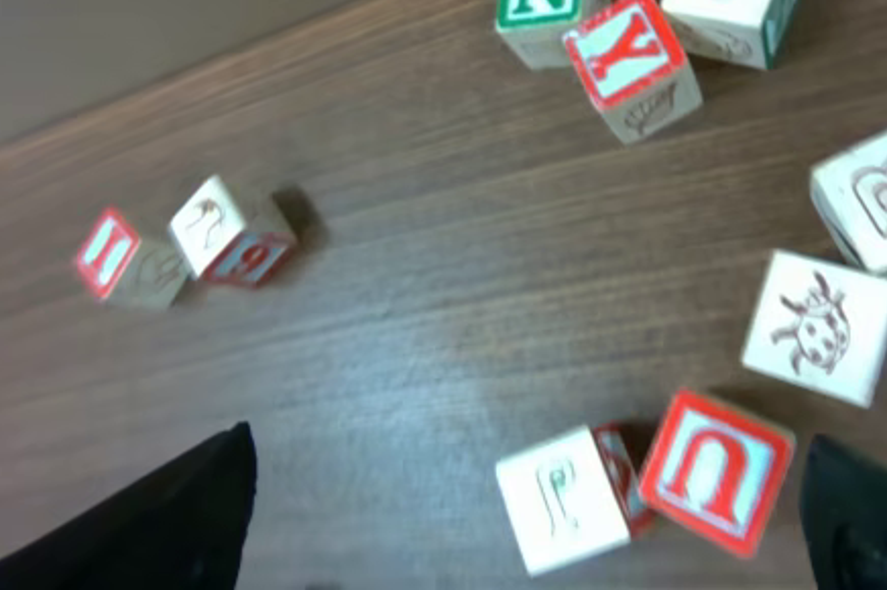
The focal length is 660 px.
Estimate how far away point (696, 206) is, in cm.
20.8
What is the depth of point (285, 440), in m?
0.248
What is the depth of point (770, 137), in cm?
20.4
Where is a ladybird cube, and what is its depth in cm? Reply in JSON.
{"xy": [822, 326], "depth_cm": 16.0}
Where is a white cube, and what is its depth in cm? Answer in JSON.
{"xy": [564, 499], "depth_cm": 17.3}
